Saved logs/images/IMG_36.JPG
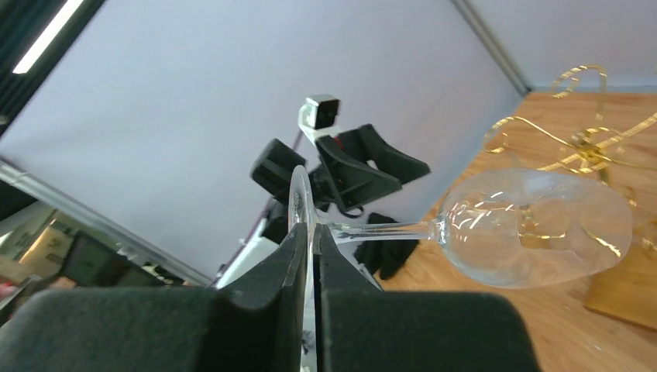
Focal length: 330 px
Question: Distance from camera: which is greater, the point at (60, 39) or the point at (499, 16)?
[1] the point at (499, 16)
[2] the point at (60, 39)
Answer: 1

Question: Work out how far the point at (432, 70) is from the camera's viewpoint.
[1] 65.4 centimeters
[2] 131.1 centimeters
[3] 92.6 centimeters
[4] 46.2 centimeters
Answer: 3

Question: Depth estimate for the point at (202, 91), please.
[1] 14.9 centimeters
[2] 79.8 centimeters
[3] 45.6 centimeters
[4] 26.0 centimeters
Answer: 2

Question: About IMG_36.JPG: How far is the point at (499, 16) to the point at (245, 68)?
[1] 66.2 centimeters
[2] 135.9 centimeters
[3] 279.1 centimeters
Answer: 1

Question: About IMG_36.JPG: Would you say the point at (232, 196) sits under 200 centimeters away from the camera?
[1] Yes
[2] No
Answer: 1

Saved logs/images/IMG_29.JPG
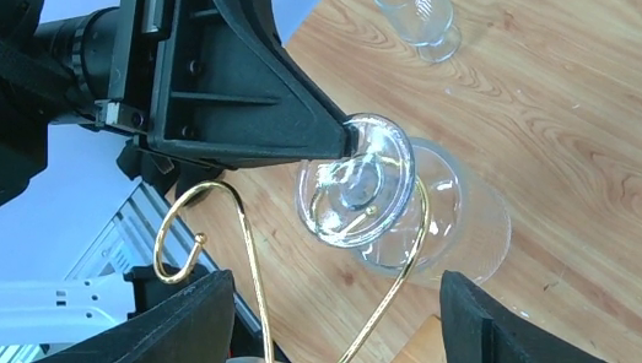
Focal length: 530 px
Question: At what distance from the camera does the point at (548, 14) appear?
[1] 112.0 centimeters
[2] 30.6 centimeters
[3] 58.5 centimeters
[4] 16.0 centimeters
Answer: 3

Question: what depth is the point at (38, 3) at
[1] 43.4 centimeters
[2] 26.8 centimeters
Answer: 2

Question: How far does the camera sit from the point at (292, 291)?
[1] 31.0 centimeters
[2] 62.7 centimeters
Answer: 2

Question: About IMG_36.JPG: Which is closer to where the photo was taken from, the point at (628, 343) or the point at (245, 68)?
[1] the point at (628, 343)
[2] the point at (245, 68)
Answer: 1

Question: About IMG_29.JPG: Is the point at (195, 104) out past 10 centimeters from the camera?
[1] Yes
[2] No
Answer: 1

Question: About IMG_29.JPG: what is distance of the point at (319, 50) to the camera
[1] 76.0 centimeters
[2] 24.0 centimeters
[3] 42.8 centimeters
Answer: 1

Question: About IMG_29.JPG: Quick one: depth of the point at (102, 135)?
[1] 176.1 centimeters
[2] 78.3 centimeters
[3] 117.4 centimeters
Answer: 2

